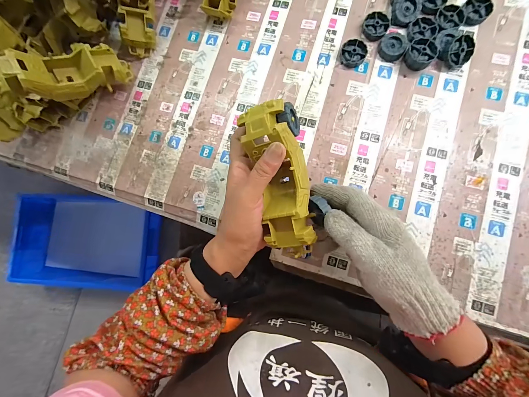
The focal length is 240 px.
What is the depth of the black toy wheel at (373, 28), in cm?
36.6
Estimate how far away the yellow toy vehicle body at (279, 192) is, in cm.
27.0
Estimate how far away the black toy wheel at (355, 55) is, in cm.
36.4
